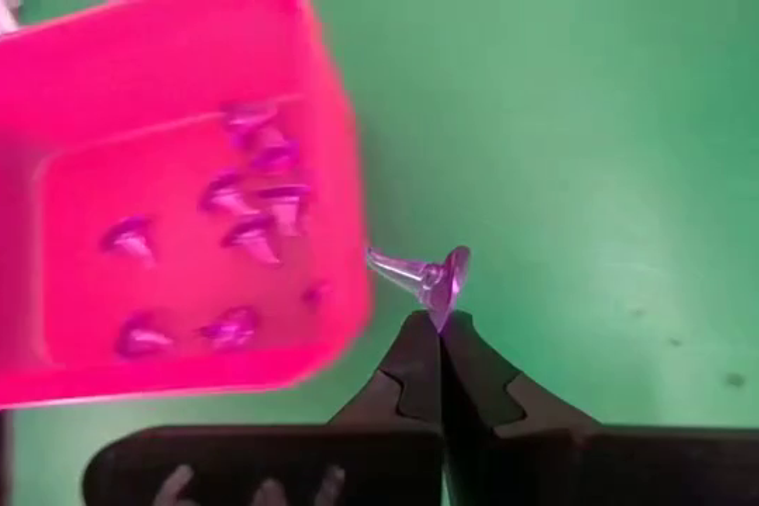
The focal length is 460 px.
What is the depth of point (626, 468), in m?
0.036
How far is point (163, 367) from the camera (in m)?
0.193
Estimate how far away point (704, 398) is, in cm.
15.7
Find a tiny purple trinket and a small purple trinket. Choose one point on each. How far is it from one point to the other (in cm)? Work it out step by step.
Tiny purple trinket: pixel (231, 331), depth ~ 20.4 cm
Small purple trinket: pixel (287, 197), depth ~ 20.7 cm
Offset across the image ~ 6.5 cm
Depth offset = 20.7 - 20.4 = 0.3 cm
Distance = sqrt(offset across the image**2 + depth offset**2) = sqrt(6.5**2 + 0.3**2) = 6.5 cm
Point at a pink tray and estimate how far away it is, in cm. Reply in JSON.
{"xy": [85, 141], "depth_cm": 23.5}
